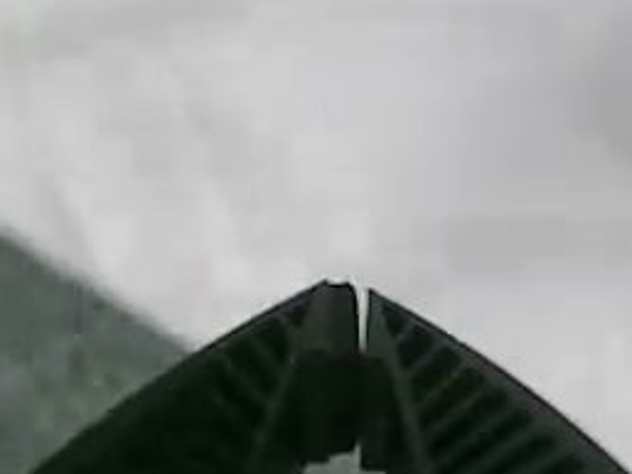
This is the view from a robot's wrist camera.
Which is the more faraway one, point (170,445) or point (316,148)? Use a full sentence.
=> As for point (170,445) and point (316,148), the farther away is point (316,148).
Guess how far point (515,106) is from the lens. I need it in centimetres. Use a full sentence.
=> From the viewpoint of this photo, point (515,106) is 16.4 cm away.
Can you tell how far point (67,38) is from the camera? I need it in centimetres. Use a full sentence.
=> As far as I can tell, point (67,38) is 16.6 cm from the camera.
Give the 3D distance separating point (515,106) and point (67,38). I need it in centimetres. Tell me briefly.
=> Straight-line distance, point (515,106) to point (67,38): 6.7 cm.
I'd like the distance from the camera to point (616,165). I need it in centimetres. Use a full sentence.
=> The range from the camera to point (616,165) is 16.7 cm.
